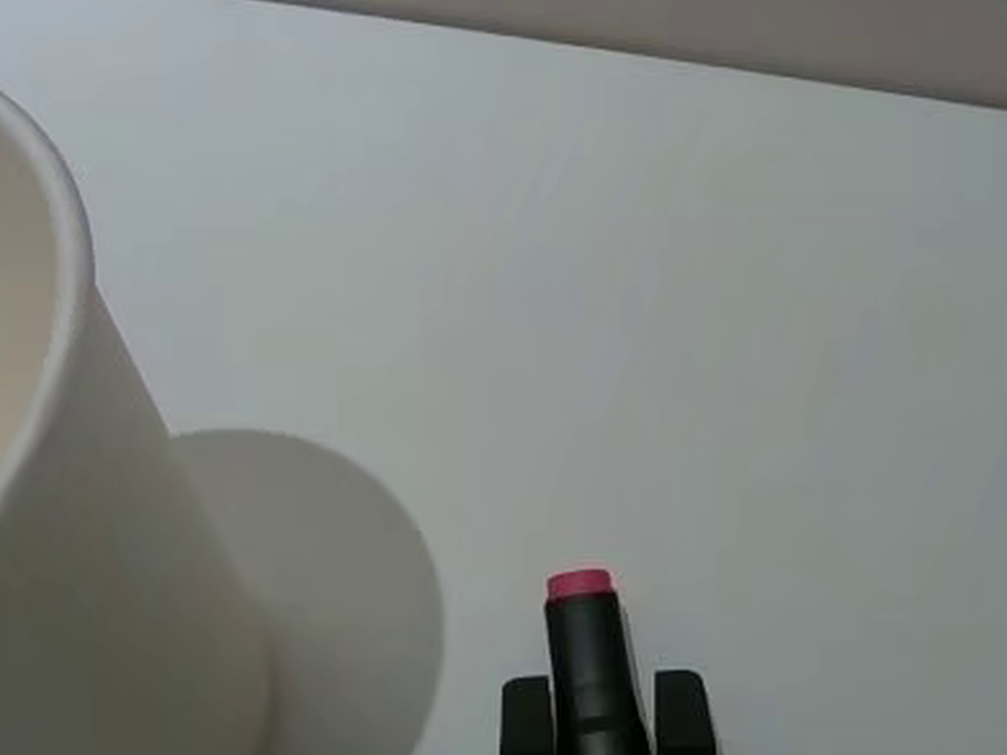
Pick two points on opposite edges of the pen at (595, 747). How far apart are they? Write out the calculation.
Real size: about 1.3 cm
Opposite edges: (559, 752), (648, 741)
Apparent size = sqrt((648 - 559)^2 + (752 - 741)^2) = 90 px
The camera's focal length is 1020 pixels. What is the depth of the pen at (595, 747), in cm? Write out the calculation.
Depth = focal length * real size / apparent size = 1020 * 1.3 / 90 = 14.7 cm
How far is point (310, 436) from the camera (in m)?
0.212
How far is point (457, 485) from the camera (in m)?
0.206
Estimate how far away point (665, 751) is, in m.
0.148
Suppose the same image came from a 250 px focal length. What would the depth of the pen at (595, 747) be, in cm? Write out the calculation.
Depth = focal length * real size / apparent size = 250 * 1.3 / 90 = 3.6 cm
